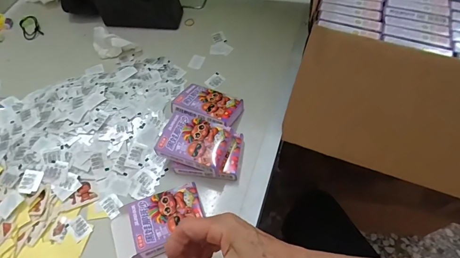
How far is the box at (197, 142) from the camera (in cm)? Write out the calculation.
Edge pixels: (163, 129), (225, 153)
True size ≈ 9.3 cm
Size in pixels = √((225 - 163)² + (153 - 129)²) = 66 px
Focal length ≈ 310 px
Depth = focal length × true size / size in pixels = 310 × 9.3 / 66 = 43.7 cm
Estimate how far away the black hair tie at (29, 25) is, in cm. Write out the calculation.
Edge pixels: (26, 16), (35, 38)
True size ≈ 4.7 cm
Size in pixels = √((35 - 26)² + (38 - 16)²) = 24 px
Depth = focal length × true size / size in pixels = 310 × 4.7 / 24 = 60.7 cm
